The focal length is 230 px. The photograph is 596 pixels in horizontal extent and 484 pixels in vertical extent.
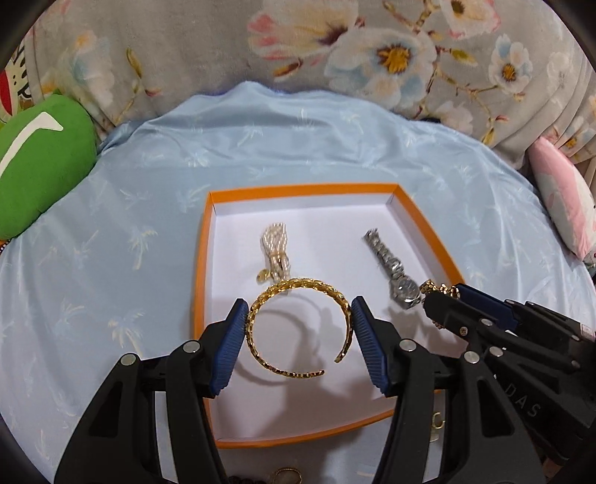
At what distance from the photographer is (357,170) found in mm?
306

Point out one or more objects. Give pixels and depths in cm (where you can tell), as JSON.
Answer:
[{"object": "green plush cushion", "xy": [37, 164]}, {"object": "orange box", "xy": [203, 261], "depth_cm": 16.1}, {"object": "pearl bracelet", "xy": [274, 255]}, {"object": "floral grey blanket", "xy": [298, 56], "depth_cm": 29.8}, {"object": "gold cuff bangle", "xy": [294, 284]}, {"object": "silver watch", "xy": [391, 268], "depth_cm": 18.9}]

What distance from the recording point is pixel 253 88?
0.309 meters

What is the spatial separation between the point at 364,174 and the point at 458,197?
15.3 centimetres

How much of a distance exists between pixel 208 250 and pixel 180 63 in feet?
1.169

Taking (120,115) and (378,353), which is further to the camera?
(120,115)

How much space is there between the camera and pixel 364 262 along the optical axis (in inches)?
7.91

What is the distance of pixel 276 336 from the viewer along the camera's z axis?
0.152m

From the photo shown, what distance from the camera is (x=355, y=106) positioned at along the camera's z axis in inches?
13.10

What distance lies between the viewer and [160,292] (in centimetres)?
16.4

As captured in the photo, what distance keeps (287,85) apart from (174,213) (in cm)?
30.7

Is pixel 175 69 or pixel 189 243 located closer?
pixel 189 243

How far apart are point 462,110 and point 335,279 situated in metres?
0.517

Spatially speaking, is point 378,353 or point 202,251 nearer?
point 378,353

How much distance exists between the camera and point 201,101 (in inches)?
12.32

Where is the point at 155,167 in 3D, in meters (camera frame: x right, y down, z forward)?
(-0.207, -0.108, 0.273)

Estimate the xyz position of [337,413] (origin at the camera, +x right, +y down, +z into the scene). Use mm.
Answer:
(25, 111, 117)

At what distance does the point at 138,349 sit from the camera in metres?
0.129
